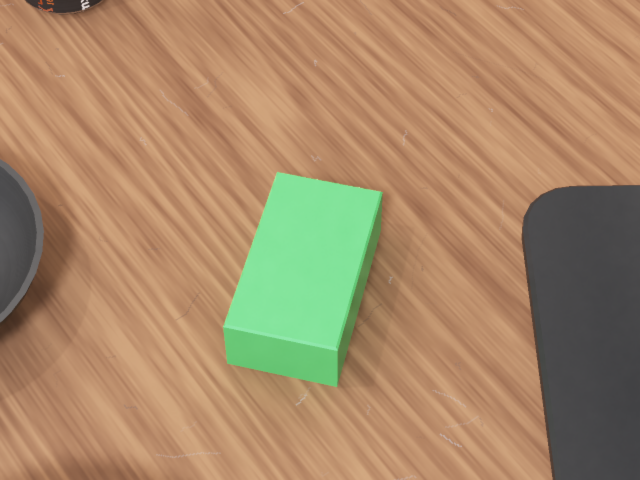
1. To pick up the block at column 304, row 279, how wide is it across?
I'd say 52mm.
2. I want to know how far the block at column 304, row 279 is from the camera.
571mm or so.
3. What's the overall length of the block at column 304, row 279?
Probably 90mm.
